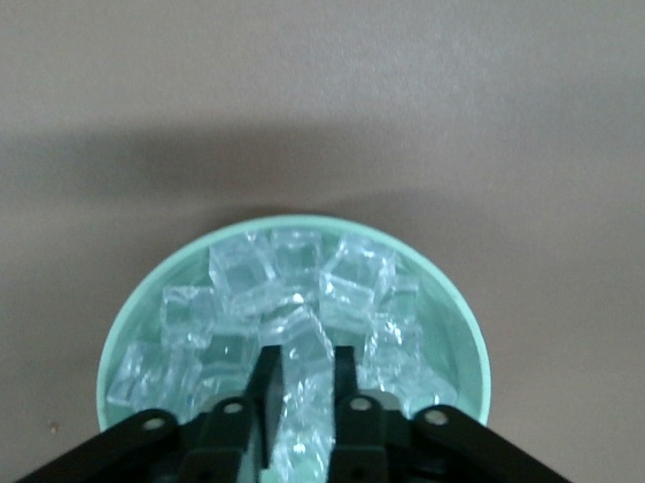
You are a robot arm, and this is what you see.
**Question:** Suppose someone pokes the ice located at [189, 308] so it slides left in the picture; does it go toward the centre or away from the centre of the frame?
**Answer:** away from the centre

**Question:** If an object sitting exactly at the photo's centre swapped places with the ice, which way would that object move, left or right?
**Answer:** left

